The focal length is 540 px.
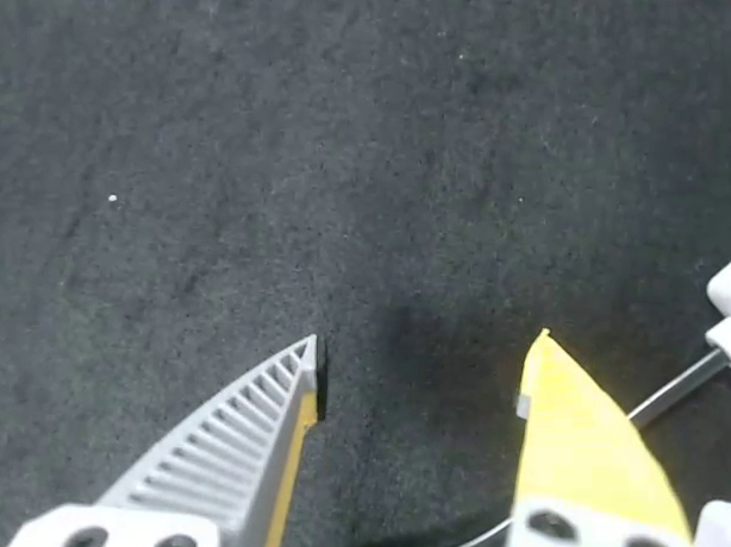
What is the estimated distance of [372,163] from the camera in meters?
0.145

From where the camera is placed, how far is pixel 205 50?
0.150 m

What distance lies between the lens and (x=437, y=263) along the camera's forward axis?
0.144 metres

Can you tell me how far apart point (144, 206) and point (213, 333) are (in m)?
0.041

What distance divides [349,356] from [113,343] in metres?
0.068

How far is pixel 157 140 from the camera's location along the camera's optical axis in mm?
152

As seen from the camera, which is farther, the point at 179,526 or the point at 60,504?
the point at 60,504

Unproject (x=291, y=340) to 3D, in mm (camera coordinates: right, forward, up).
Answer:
(-20, 148, -19)

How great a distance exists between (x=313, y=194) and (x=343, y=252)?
0.059 ft

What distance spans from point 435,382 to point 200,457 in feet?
0.235

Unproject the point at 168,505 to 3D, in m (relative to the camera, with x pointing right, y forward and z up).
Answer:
(-0.029, 0.079, -0.034)

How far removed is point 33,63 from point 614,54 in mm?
161

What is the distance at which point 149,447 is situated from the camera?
154 millimetres

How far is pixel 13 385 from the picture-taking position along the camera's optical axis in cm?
15.8

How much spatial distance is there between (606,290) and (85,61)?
0.157 m

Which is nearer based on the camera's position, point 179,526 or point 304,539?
point 179,526

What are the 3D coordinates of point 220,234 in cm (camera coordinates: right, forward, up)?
(-4.1, 15.0, 1.1)

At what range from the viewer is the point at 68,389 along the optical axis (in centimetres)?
15.6

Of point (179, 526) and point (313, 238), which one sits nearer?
point (179, 526)

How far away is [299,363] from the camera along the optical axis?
0.116 m

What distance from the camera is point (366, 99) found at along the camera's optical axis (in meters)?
0.145
